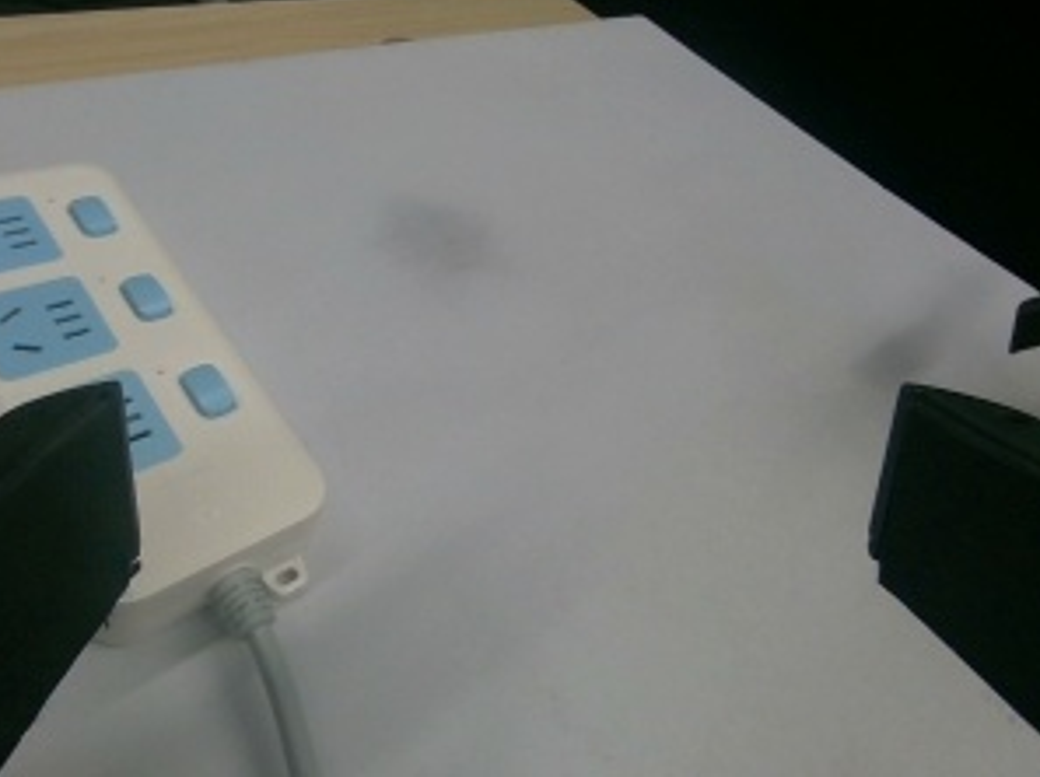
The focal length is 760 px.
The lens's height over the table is 220mm.
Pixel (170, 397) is 29mm above the table.
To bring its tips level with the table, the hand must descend 138mm.
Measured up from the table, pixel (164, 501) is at 30mm.
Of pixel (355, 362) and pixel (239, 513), pixel (355, 362) is lower.
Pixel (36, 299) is 30mm above the table.
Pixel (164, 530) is 30mm above the table.
